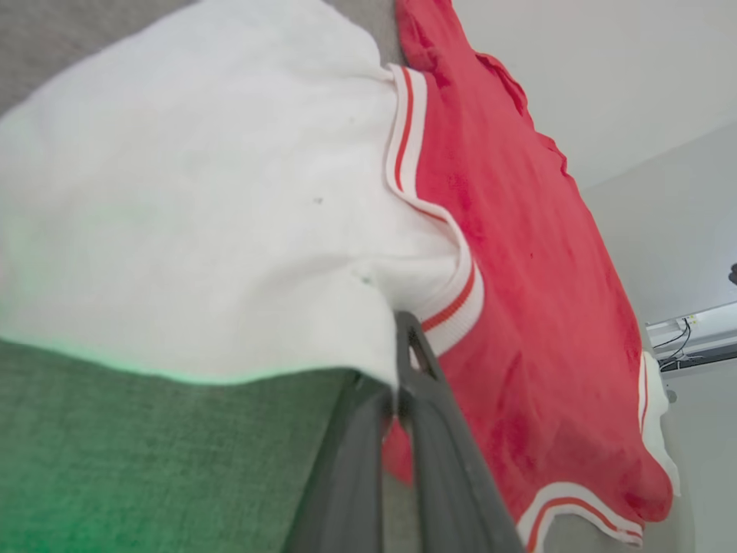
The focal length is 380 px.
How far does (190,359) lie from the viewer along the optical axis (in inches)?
3.62

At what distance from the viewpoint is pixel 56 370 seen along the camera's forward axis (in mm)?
78

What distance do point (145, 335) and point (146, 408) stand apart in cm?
1.6

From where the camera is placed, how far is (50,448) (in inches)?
3.00

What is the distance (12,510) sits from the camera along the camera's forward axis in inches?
2.80

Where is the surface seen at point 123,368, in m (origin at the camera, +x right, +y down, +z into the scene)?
(-0.052, 0.020, 0.085)

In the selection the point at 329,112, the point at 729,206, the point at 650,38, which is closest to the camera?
the point at 329,112

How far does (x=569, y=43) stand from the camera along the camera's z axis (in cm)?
46.3

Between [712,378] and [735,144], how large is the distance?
80.9 cm

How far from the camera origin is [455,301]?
0.118 m

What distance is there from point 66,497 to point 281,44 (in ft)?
0.450

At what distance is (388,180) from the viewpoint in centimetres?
14.7

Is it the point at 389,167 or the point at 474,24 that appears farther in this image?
the point at 474,24

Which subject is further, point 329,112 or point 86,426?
point 329,112

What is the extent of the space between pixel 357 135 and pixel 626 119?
61.9cm

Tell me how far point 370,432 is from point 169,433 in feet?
0.163

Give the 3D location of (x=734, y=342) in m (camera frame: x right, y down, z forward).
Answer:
(1.215, 0.224, 1.157)

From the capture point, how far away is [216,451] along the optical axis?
9.5cm

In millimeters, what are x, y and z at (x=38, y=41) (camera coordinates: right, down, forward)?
(-79, -56, 90)

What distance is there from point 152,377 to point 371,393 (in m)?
0.050

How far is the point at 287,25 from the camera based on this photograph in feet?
0.442

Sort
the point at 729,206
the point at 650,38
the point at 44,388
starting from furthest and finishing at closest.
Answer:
the point at 729,206 → the point at 650,38 → the point at 44,388

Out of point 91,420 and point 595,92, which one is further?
point 595,92
